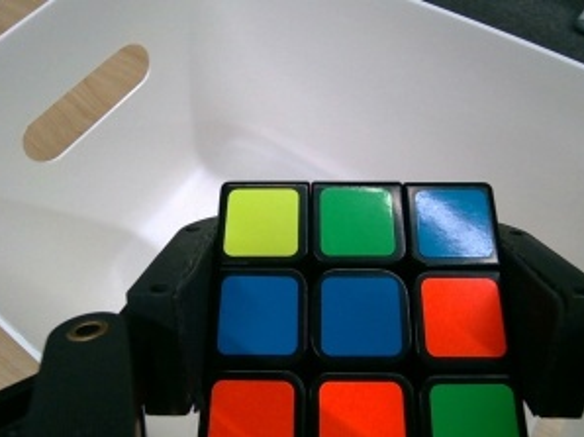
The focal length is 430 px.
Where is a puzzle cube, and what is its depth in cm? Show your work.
Pixel: (357, 328)
Edges: (212, 326), (504, 326)
Size in pixels = 504 - 212 = 292 px
Actual size ~ 5.6 cm
Distance from the camera = focal length * actual size / size in pixels = 430 * 5.6 / 292 = 8.2 cm
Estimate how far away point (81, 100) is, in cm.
35.8
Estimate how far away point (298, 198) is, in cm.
9.3
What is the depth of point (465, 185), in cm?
9.5
